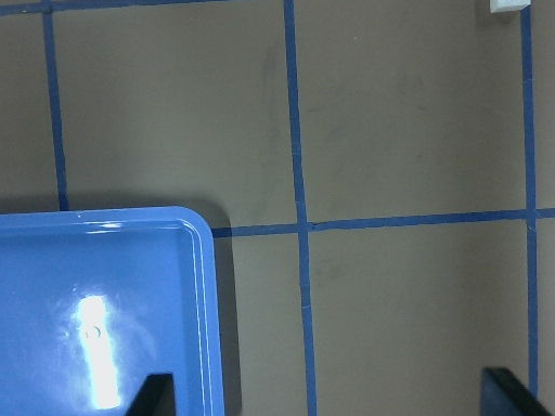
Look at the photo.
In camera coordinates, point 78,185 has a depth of 20.6 inches.
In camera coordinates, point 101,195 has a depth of 20.7 inches.
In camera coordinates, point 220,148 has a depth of 20.4 inches.
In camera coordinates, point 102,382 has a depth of 21.4 inches.
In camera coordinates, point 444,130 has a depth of 20.1 inches.
